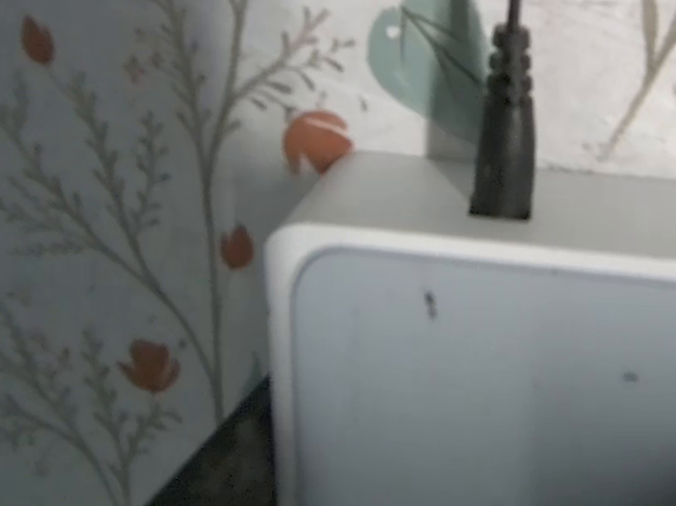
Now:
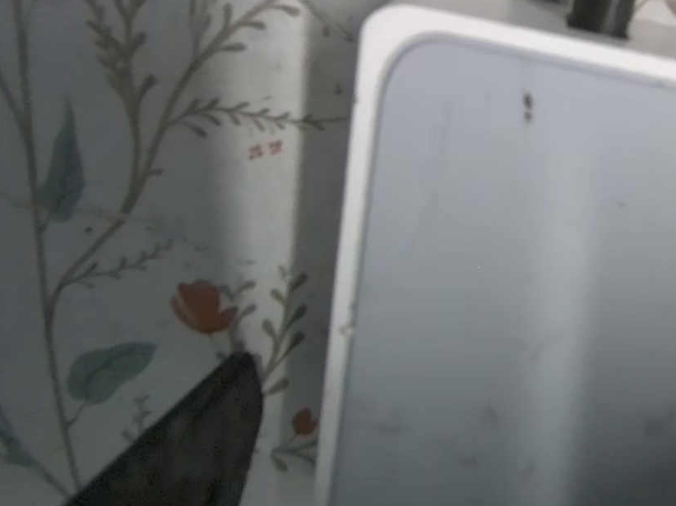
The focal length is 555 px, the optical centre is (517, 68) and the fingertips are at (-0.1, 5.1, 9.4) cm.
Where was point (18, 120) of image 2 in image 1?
[208, 373]
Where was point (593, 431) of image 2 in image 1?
out of view
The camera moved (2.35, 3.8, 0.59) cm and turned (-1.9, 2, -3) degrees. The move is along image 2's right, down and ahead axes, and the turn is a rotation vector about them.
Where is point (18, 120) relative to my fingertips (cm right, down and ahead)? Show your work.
Same point in image 1: (208, 373)
Lens distortion: small
Without the rotation = (208, 373) rotated by (1.9, -2, 3) degrees = (172, 338)
Shift in y = 338 - 120 = 218 px
Pixels from centre = 338 - 68 = 270 px
Depth = (focal length × move down - pixels from centre × move ahead) / shift = (555 × 3.8 - 270 × 0.59) / 218 = (2109 - 159.3) / 218 = 1949.7 / 218 = 8.9 cm
Right of the camera = (x - centre x) × depth / focal length = (18 - 517) × 8.9 / 555 = -8.0 cm
Down from the camera = (y - centre y) × depth / focal length = (120 - 68) × 8.9 / 555 = 0.8 cm
From the fingertips = (right, down, depth) - fingertips = (-8.0, 0.8, 8.9) - (-0.1, 5.1, 9.4) = (-7.9, -4.3, -0.5) cm
If I closed now, would that point be between the fingertips? no
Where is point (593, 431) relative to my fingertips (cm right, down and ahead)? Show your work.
Same point in image 1: out of view, so can't triangulate
Estimated depth ≈ 8.4 cm
Right of the camera ≈ 1.2 cm
Down from the camera ≈ 5.2 cm
From the fingertips = (right, down, depth) - fingertips = (1.2, 5.2, 8.4) - (-0.1, 5.1, 9.4) = (1.3, 0.1, -1.0) cm
If I closed now, would that point be between the fingertips? yes
